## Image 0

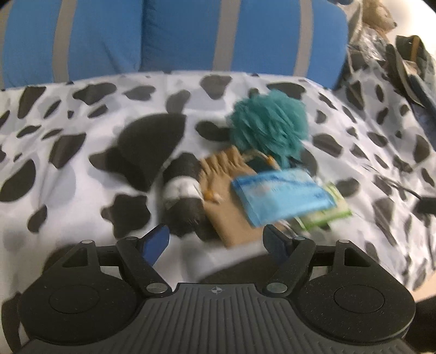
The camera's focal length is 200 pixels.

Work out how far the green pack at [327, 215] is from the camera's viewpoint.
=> About 23.1 cm.
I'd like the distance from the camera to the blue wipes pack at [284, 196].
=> About 22.7 cm.
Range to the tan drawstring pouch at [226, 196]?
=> About 24.7 cm.
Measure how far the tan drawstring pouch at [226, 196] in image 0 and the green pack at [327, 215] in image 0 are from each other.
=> About 13.4 cm.
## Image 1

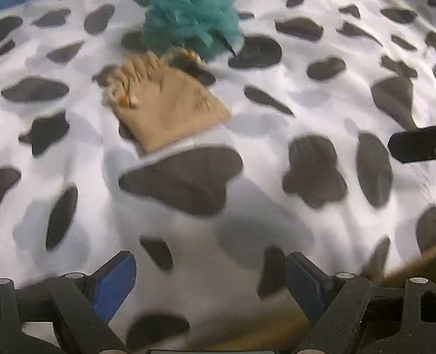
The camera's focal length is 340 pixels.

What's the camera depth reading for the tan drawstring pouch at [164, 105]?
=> About 33.6 cm.
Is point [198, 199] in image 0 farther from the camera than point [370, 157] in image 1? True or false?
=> False.
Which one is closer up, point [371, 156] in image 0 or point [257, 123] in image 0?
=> Point [257, 123] in image 0.
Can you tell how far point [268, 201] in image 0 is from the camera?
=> About 22.1 cm.
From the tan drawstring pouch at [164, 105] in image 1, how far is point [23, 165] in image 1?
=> About 15.3 cm.
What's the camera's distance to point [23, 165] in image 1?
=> About 28.5 cm.
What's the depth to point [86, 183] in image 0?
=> About 21.9 cm.
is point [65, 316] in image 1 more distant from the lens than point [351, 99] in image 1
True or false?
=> False.
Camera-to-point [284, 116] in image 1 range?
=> About 34.0 cm.
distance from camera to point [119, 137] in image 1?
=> About 31.3 cm.
